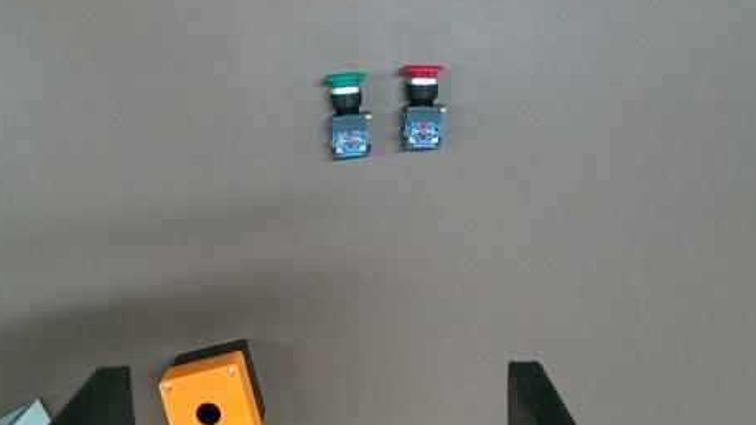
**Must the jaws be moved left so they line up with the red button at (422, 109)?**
No.

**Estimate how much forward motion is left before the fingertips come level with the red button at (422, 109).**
Around 16.9 in.

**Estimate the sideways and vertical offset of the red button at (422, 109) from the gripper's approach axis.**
2.7 in right, 1.6 in up.

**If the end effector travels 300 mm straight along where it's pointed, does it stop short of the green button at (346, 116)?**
Yes.

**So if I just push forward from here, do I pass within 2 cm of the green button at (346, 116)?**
No.

